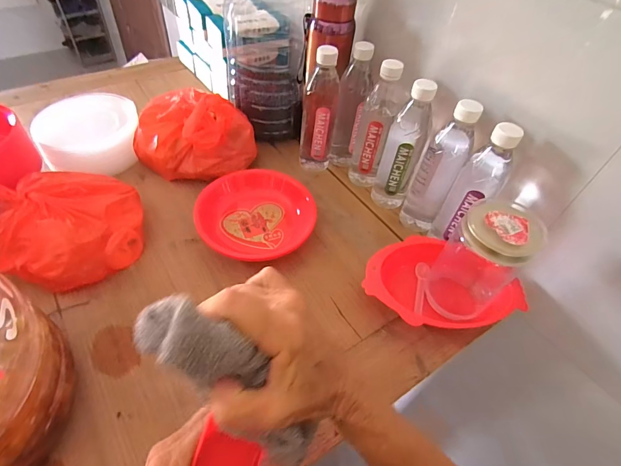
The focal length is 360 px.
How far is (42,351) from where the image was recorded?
1.136ft

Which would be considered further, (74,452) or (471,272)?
(471,272)

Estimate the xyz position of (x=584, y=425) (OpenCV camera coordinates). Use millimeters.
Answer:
(436, 309, 605)

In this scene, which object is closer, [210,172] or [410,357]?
[410,357]

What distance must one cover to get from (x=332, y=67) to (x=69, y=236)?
46.1 centimetres

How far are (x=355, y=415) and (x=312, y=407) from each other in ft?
0.127

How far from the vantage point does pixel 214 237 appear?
55.0 cm

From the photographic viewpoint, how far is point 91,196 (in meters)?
0.516

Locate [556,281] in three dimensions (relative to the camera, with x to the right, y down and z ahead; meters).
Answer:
(0.337, 0.067, 0.519)

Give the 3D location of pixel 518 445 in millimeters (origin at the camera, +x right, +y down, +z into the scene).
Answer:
(413, 424, 746)

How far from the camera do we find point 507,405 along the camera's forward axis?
28.92 inches

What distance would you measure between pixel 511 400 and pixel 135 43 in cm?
212.0

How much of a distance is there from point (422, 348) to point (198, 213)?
1.264 feet

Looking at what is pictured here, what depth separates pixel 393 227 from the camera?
638mm

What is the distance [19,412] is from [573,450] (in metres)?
0.817

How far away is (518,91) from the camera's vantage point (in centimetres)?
46.8

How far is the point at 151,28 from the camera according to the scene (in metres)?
1.555

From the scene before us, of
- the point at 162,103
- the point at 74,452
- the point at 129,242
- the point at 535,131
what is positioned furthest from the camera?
the point at 162,103

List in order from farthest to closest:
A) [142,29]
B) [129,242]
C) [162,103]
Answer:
[142,29] > [162,103] > [129,242]

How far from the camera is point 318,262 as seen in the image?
1.914 ft

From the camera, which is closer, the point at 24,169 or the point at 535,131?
the point at 535,131

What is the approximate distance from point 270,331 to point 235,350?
0.024 meters

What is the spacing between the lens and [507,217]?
0.436m
